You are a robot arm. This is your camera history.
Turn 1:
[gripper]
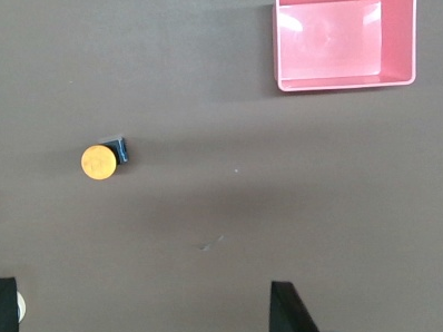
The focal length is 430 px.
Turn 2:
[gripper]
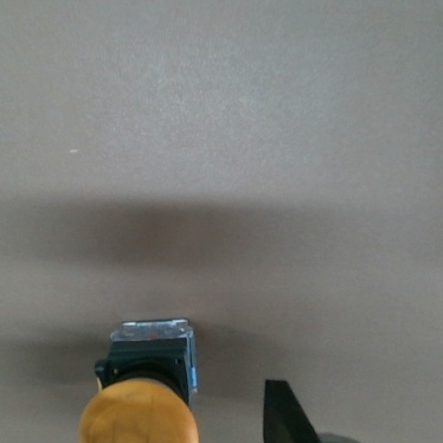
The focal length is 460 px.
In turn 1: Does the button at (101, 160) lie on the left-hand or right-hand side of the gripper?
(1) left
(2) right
(1) left
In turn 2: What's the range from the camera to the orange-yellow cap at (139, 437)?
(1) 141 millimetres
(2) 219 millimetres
(1) 141 millimetres
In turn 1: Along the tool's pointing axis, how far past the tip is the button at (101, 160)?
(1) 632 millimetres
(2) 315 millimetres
(2) 315 millimetres
